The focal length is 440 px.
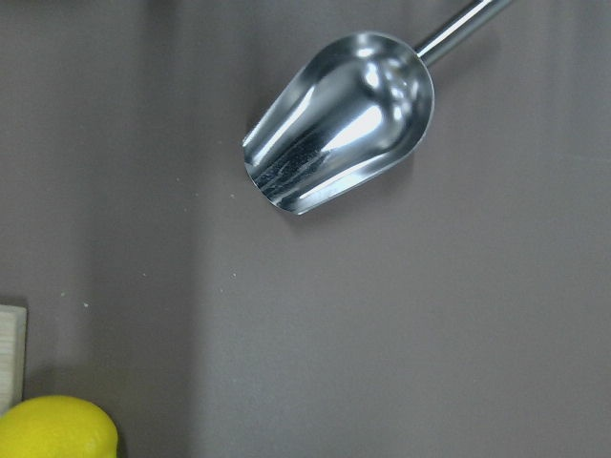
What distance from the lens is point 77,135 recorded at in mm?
338

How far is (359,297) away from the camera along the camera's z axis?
1.180 ft

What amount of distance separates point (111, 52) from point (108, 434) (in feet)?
0.94

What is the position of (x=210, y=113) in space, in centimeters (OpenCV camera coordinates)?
(-7.5, -8.9, 34.3)

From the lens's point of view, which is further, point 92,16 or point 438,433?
point 438,433

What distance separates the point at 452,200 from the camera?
1.178 feet

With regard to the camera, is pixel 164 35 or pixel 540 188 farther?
pixel 540 188

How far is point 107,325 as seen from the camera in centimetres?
34.9

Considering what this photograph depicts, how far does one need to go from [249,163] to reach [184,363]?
0.17m

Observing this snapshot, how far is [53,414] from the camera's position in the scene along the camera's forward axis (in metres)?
0.31

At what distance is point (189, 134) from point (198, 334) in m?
0.16

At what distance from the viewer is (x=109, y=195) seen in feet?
1.12

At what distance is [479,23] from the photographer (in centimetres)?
30.7

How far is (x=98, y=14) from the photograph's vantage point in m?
0.33

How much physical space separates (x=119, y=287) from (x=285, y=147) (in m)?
0.17

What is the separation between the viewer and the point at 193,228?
348 mm

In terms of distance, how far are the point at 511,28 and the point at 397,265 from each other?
211 mm

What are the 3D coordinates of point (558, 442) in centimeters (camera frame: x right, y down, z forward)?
(21.8, 18.5, 37.9)

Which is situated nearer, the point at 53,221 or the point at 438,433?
the point at 53,221

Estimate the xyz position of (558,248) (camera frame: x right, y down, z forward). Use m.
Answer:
(0.210, 0.017, 0.367)

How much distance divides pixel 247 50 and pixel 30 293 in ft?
0.83
